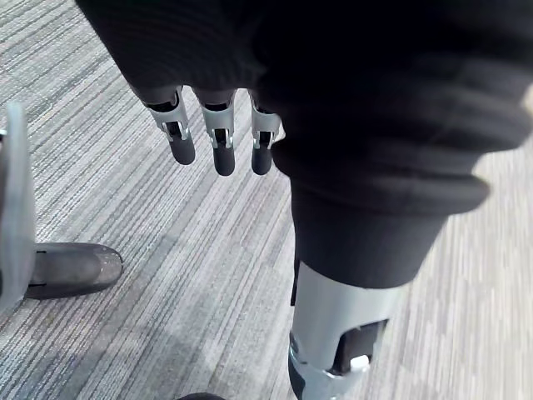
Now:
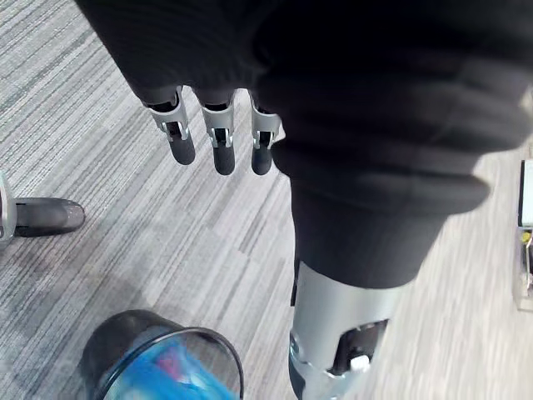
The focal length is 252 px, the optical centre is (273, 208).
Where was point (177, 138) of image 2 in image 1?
on the gripper
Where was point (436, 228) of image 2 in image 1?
on the gripper
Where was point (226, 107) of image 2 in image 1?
on the gripper
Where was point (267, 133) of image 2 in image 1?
on the gripper
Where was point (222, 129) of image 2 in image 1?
on the gripper
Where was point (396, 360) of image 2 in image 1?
out of view
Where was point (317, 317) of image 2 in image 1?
on the gripper
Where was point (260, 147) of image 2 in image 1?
on the gripper
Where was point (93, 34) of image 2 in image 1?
hidden
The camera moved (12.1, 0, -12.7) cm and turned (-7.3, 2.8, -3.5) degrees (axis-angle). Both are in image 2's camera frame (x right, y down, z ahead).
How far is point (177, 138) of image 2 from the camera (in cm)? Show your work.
Same point in image 1: it moves with the camera, so can't triangulate
Estimated depth: about 16.1 cm
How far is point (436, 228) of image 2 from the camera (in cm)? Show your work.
Same point in image 1: it moves with the camera, so can't triangulate
Estimated depth: about 6.5 cm
